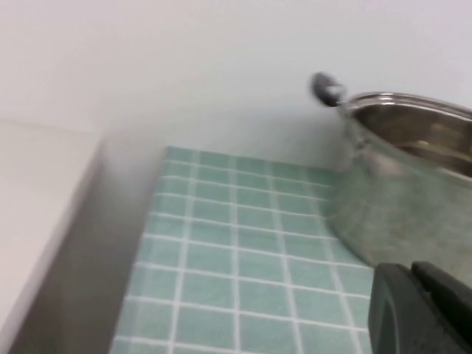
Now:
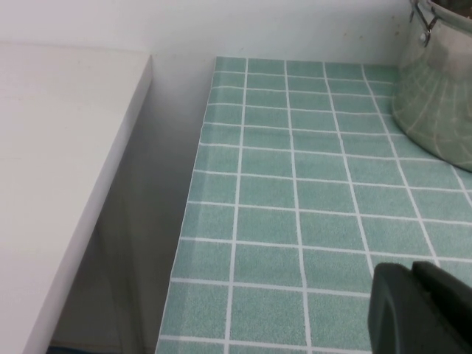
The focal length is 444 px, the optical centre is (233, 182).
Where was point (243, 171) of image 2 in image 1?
[186, 266]
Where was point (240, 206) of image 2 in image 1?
[180, 305]
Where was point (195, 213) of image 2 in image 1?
[133, 310]
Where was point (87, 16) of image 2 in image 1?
[42, 96]
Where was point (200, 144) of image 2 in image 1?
[145, 234]
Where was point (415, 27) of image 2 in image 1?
[350, 144]
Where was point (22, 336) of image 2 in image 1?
out of view
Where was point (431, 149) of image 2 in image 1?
[362, 255]
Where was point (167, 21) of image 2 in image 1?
[123, 109]
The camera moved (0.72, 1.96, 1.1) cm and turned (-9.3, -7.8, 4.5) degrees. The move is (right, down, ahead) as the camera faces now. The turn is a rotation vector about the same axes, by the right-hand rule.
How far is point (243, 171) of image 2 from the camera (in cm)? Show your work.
In image 1: (186, 266)
Lens distortion: small
Without the rotation = (186, 266) rotated by (9.3, 7.8, -4.5) degrees = (251, 194)
Parallax in y = 194 - 171 = 23 px
Pixels from centre = 194 - 182 = 12 px
Depth = (focal length · move down - pixels from centre · move ahead) / parallax = (444 · 1.96 - 12 · 1.1) / 23 = (870.24 - 13.2) / 23 = 857.04 / 23 = 37.3 cm
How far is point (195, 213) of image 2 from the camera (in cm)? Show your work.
In image 1: (133, 310)
Lens distortion: small
Without the rotation = (133, 310) rotated by (9.3, 7.8, -4.5) degrees = (204, 238)
Parallax in y = 238 - 213 = 25 px
Pixels from centre = 238 - 182 = 56 px
Depth = (focal length · move down - pixels from centre · move ahead) / parallax = (444 · 1.96 - 56 · 1.1) / 25 = (870.24 - 61.6) / 25 = 808.64 / 25 = 32.3 cm
